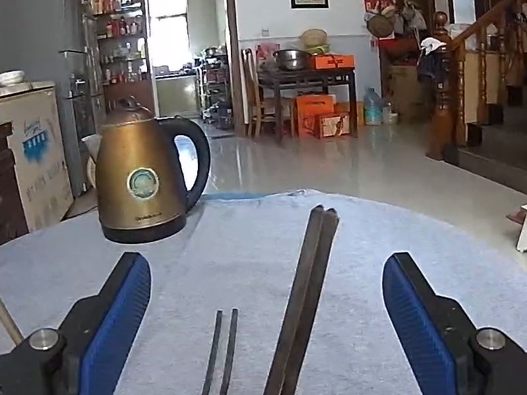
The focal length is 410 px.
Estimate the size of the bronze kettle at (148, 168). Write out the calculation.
Actual span: about 22.8 cm
Endpoints: (122, 242), (167, 118)
Span in the image = sqrt((167 - 122)^2 + (242 - 118)^2) = 132 px
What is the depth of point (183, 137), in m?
0.736
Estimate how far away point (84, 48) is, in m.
3.362
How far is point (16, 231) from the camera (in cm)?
87.7
